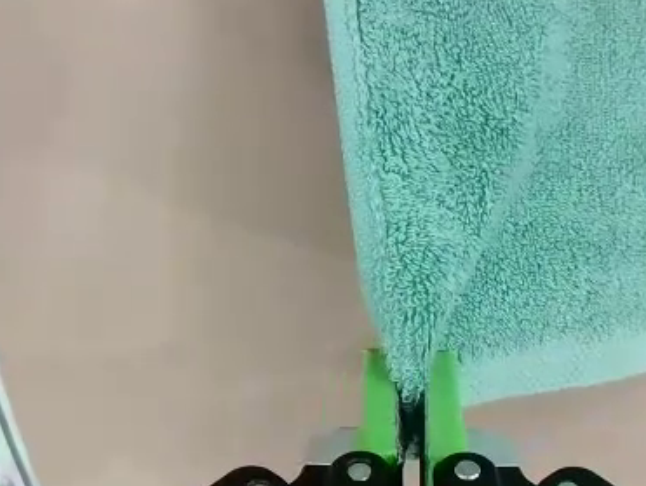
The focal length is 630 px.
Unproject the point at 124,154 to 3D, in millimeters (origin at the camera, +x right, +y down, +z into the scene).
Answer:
(-67, -29, 203)

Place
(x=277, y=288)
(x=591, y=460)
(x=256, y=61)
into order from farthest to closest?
(x=591, y=460), (x=277, y=288), (x=256, y=61)

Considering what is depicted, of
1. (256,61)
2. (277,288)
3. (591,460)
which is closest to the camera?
(256,61)

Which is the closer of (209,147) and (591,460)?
(209,147)

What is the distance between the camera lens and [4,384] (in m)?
0.228

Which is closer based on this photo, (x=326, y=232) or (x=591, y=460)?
(x=326, y=232)

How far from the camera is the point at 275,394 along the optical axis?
22.7 centimetres

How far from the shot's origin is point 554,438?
22.9 cm

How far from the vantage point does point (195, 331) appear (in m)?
0.220

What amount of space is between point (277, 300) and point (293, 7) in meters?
0.097

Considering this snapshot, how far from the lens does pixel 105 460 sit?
0.775 feet

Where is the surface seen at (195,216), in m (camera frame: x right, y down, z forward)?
(-0.043, -0.008, 0.209)

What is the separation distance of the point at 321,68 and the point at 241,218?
0.056 m

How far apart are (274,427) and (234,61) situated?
0.132 m

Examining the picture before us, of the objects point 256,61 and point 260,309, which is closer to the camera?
point 256,61

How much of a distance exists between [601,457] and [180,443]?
0.172 meters

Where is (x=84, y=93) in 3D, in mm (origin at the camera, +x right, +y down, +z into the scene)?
(-81, -49, 197)

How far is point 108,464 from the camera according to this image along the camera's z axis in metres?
0.237

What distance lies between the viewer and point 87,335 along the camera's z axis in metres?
0.221

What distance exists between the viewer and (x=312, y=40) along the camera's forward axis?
0.633 ft

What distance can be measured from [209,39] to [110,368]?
0.404 feet

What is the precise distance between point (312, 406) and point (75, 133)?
0.420 ft

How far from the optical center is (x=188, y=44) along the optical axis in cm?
19.3
